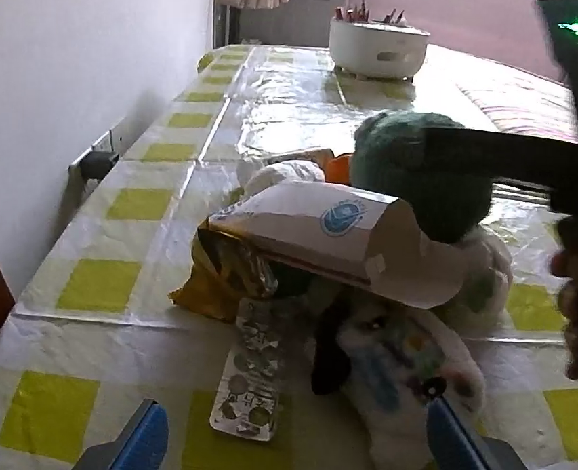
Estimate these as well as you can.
- farther item, pixel [375, 188] vs pixel [325, 167]: Pixel [325, 167].
- direct distance pixel [274, 30]–pixel [446, 359]: 2190 mm.
- pixel [446, 359]/pixel [416, 44] farther from lens: Pixel [416, 44].
- pixel [257, 436] camera distance: 194 mm.
- depth reading for pixel [274, 30]: 2037 mm.
- dist pixel [416, 44] to pixel [375, 188]: 702 mm.
- pixel [19, 175] z distance from camera: 520 mm.
